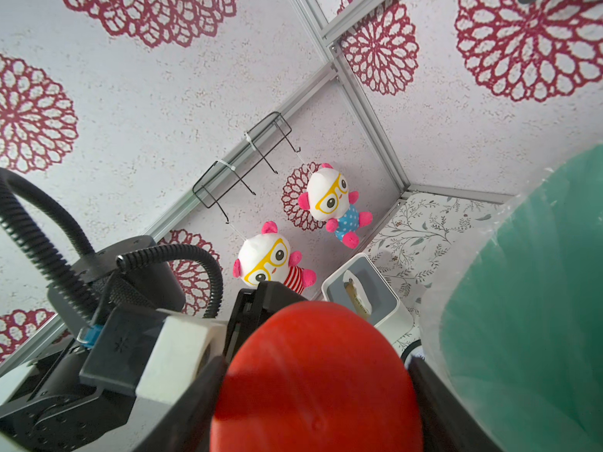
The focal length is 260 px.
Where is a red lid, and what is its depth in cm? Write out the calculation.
Location: (315, 383)
Endpoints: (223, 381), (411, 381)
Span in the image = 411 - 223 = 188 px
Real span: about 5.7 cm
Distance from the camera = focal length * real span / span in the image = 260 * 5.7 / 188 = 7.9 cm
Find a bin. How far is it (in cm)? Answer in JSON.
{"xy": [592, 300], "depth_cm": 20.5}
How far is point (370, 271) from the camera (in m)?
0.54
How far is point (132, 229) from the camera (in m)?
0.53
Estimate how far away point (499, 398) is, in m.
0.13
